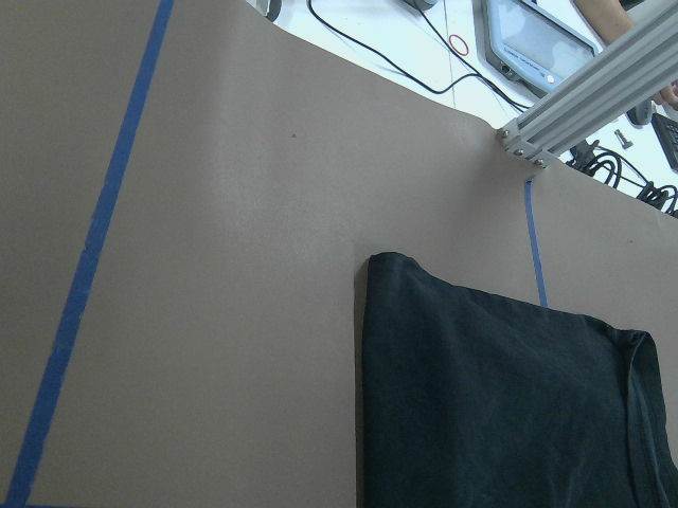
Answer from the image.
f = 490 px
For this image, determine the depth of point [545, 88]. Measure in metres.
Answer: approximately 0.837 m
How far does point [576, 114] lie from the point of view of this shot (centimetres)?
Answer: approximately 49.7 cm
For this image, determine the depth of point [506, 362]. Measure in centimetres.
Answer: approximately 41.9 cm
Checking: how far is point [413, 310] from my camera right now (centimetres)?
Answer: approximately 38.4 cm
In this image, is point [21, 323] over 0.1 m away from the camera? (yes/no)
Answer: yes
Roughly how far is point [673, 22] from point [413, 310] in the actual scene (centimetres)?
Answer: approximately 32.4 cm
